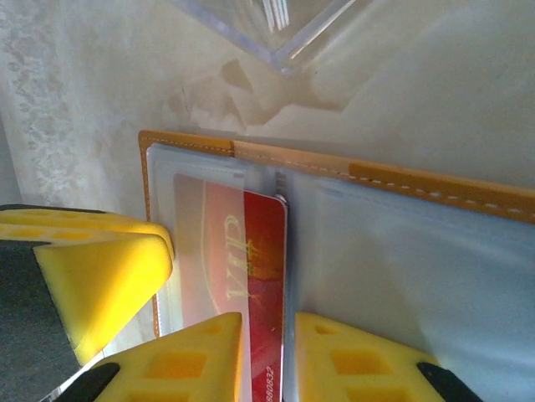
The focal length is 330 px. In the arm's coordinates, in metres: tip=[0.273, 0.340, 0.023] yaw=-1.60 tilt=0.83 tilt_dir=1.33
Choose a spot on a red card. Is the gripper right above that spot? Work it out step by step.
Red card: at (231, 229)
Where the gripper would land: (278, 323)
Offset right in the picture ≈ -0.021 m
Offset up in the picture ≈ 0.023 m
Picture right, in the arm's axes = (cos(yaw), sin(yaw)) = (cos(-1.60), sin(-1.60)) = (-0.029, -1.000)
Picture up, in the arm's axes = (-sin(yaw), cos(yaw)) = (1.000, -0.029)
Move = offset right × picture right + offset up × picture up = -0.021 × (-0.029, -1.000) + 0.023 × (1.000, -0.029) = (0.024, 0.020) m
Target = tip + move = (0.273, 0.340) + (0.024, 0.020) = (0.297, 0.360) m
Distance to move = √(0.024² + 0.020²) = 0.031 m
Lined up (within 0.02 m)? 0.031 ≥ 0.02, so no
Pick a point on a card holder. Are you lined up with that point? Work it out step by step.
Card holder: at (428, 272)
Where the gripper would land: (278, 323)
Offset right in the picture ≈ 0.035 m
Offset up in the picture ≈ 0.026 m
Picture right, in the arm's axes = (cos(yaw), sin(yaw)) = (cos(-1.60), sin(-1.60)) = (-0.029, -1.000)
Picture up, in the arm's axes = (-sin(yaw), cos(yaw)) = (1.000, -0.029)
Move = offset right × picture right + offset up × picture up = 0.035 × (-0.029, -1.000) + 0.026 × (1.000, -0.029) = (0.025, -0.036) m
Target = tip + move = (0.273, 0.340) + (0.025, -0.036) = (0.298, 0.304) m
Distance to move = √(0.025² + (-0.036)²) = 0.044 m
Lined up (within 0.02 m)? 0.044 ≥ 0.02, so no
